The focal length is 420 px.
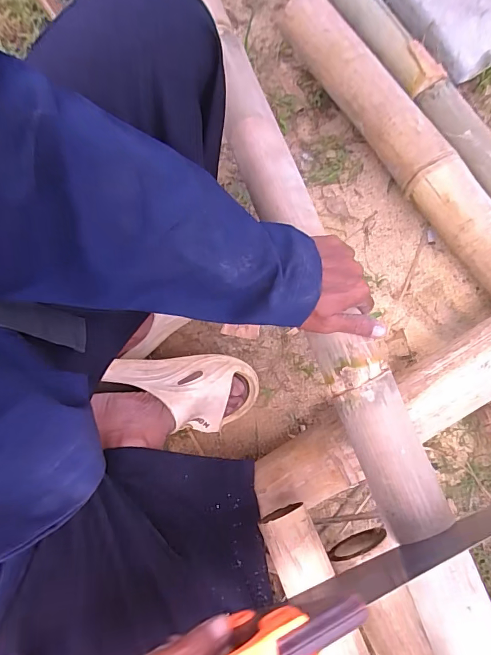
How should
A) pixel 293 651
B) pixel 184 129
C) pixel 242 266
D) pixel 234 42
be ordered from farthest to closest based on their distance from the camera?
pixel 234 42 → pixel 184 129 → pixel 242 266 → pixel 293 651

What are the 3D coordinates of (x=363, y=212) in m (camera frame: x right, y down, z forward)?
(0.197, -0.188, 0.697)

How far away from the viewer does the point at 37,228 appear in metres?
0.281

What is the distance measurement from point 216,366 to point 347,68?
494 millimetres

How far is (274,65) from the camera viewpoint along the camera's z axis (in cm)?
78.5

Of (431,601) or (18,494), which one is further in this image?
(431,601)

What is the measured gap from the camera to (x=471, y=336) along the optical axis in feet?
1.642

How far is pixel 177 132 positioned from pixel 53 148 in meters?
0.186

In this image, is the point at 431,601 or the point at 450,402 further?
the point at 450,402

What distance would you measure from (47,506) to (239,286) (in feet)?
0.733

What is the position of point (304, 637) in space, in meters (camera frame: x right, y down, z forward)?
(0.038, 0.204, 0.257)

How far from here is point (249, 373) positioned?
0.611 metres

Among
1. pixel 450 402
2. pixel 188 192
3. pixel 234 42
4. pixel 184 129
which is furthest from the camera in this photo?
pixel 234 42

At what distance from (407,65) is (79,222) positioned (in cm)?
61.5

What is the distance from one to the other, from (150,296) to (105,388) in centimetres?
24.1

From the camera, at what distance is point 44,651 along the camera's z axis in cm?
35.0

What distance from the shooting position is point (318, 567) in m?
0.409

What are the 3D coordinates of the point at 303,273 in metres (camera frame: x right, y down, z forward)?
(0.057, -0.051, 0.407)

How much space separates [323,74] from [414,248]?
1.012 feet

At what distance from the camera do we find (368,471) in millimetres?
391

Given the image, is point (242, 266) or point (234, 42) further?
point (234, 42)

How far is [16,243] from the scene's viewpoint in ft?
0.906

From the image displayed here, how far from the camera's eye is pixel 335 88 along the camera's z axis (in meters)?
0.681
